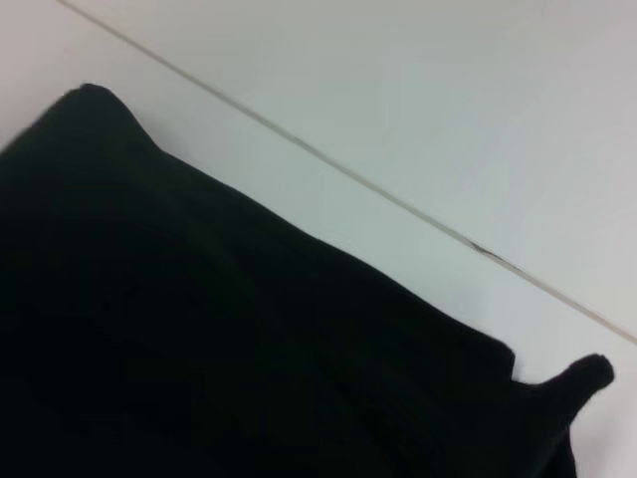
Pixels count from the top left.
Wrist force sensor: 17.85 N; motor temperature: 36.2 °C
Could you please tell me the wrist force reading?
17.85 N
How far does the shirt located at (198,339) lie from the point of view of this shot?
About 24.8 cm
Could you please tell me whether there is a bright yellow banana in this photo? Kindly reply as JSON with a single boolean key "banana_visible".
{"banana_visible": false}
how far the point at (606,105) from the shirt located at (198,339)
About 31.9 cm
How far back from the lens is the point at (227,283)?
About 26.2 cm
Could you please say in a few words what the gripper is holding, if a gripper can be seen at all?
No gripper is clearly visible.
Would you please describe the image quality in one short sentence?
The image is somewhat soft, and the darkest areas show very little detail.
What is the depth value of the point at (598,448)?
About 26.5 cm
